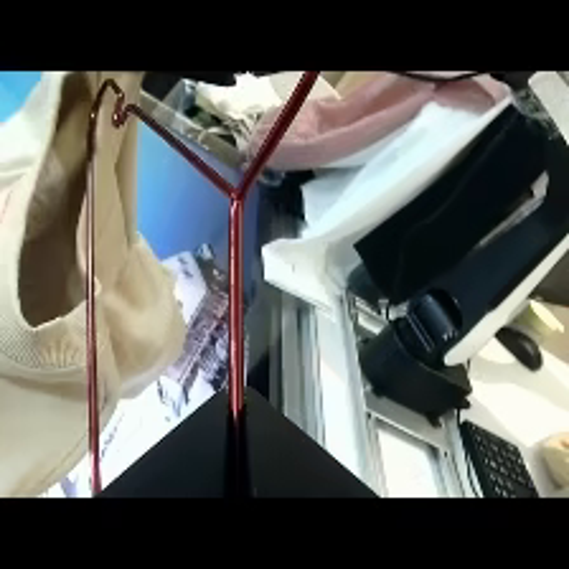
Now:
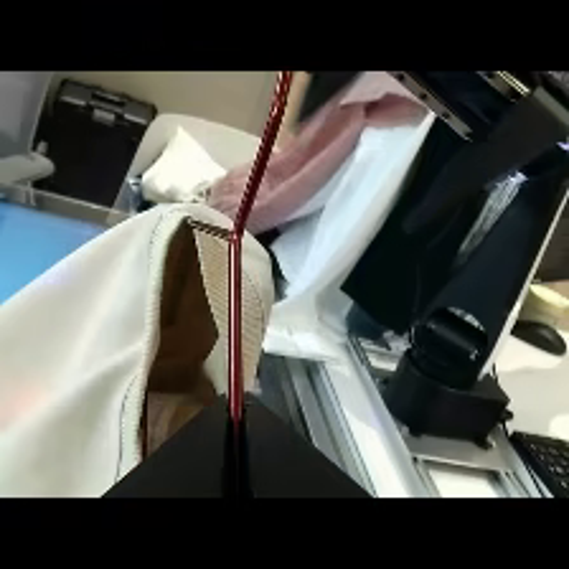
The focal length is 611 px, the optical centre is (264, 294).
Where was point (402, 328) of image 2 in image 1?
[398, 300]
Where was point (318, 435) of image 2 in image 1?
[291, 367]
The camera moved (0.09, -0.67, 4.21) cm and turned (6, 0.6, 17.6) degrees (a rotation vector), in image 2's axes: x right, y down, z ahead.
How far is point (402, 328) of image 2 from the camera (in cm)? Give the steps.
Same point in image 1: (398, 300)
Lens distortion: small
Without the rotation = (398, 300) rotated by (-6, -0.6, -17.6) degrees = (397, 323)
Shift in x = 397 - 402 = -5 px, too small to triangulate
Estimated depth ~ 89.6 cm
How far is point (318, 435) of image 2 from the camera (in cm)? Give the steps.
Same point in image 1: (291, 367)
Lens distortion: small
Without the rotation = (291, 367) rotated by (-6, -0.6, -17.6) degrees = (316, 421)
Shift in y = 421 - 435 = -14 px
Pixels from centre = 421 - 294 = 127 px
Depth = (focal length * move down - pixels from centre * move ahead) / shift = (611 * (-0.67) - 127 * 4.21) / (-14) = (-409.37 - 534.67) / (-14) = -944.04 / (-14) = 67.4 cm
